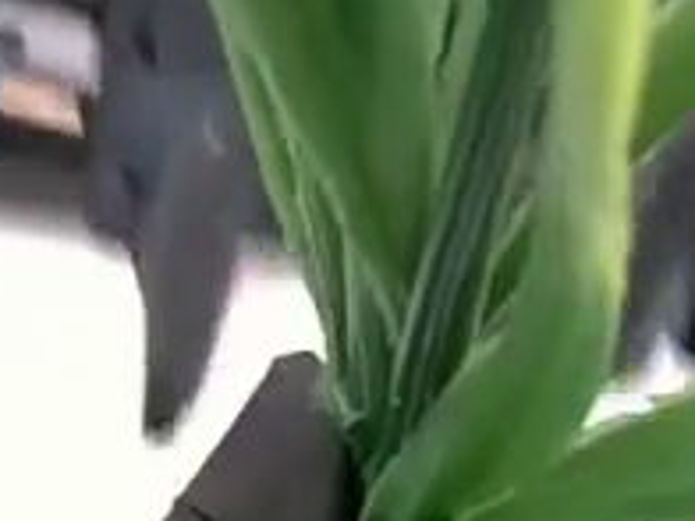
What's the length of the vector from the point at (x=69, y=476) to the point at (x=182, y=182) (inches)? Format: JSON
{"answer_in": 9.6}
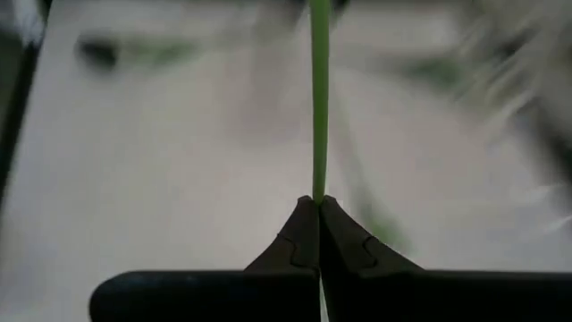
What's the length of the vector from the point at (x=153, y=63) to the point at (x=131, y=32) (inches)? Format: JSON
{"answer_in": 2.8}
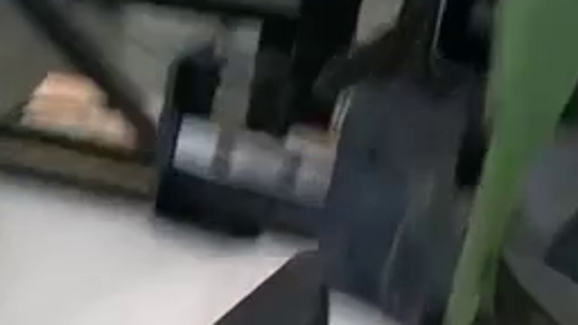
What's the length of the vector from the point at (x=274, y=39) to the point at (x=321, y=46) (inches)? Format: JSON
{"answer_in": 2.6}
